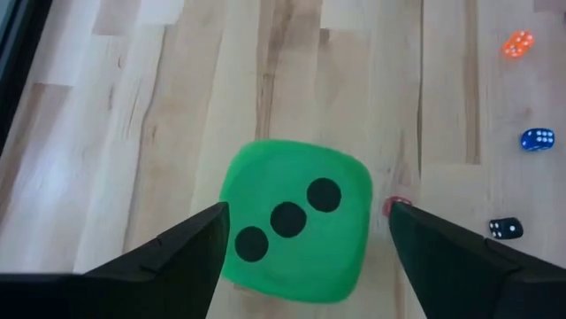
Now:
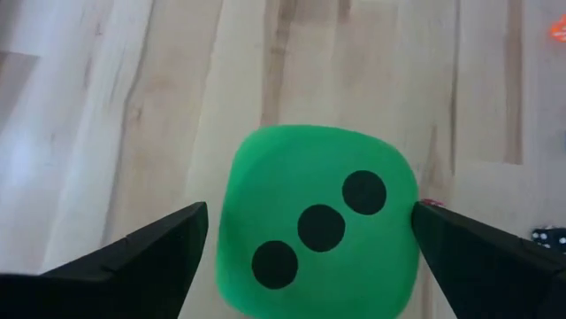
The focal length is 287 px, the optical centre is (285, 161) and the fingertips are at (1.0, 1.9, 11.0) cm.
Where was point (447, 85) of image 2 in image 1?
[414, 100]
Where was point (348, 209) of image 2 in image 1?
[309, 206]
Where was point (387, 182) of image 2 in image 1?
[342, 187]
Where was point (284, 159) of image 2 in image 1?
[263, 165]
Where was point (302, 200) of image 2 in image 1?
[275, 198]
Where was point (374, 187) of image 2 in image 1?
[331, 190]
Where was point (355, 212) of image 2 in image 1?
[315, 208]
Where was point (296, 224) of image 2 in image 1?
[269, 215]
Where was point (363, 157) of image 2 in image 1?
[324, 167]
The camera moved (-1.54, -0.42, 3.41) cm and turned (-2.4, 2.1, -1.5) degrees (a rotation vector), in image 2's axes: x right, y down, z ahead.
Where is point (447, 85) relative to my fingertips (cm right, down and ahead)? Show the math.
Match in image 1: (414, 100)
Lens distortion: small
Corrected for the turn = (414, 100) rotated by (2.4, -2.1, 1.5) degrees = (404, 92)
Disparity in x = 404 - 447 = -43 px
Pixels from centre = 404 - 285 = 119 px
Depth = (focal length * move right - pixels from centre * move ahead) / disparity = (287 * (-1.54) - 119 * 3.41) / (-43) = (-441.98 - 405.79) / (-43) = -847.77 / (-43) = 19.7 cm
Right of the camera ~ 11.3 cm
Down from the camera ~ -5.3 cm
From the fingertips = (right, down, depth) - fingertips = (11.3, -5.3, 19.7) - (1.0, 1.9, 11.0) = (10.3, -7.2, 8.7) cm
Between the fingers? no
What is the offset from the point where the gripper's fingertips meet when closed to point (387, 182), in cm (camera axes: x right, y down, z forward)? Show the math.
Match in image 1: (342, 187)
Lens distortion: small
Corrected for the turn = (342, 187) rotated by (2.4, -2.1, 1.5) degrees = (330, 176)
Disparity in x = 330 - 387 = -57 px
Pixels from centre = 330 - 285 = 45 px
Depth = (focal length * move right - pixels from centre * move ahead) / disparity = (287 * (-1.54) - 45 * 3.41) / (-57) = (-441.98 - 153.45) / (-57) = -595.43 / (-57) = 10.4 cm
Right of the camera = (x - centre x) * depth / focal length = (387 - 285) * 10.4 / 287 = 3.7 cm
Down from the camera = (y - centre y) * depth / focal length = (182 - 161) * 10.4 / 287 = 0.8 cm
From the fingertips = (right, down, depth) - fingertips = (3.7, 0.8, 10.4) - (1.0, 1.9, 11.0) = (2.7, -1.1, -0.6) cm
Between the fingers? maybe
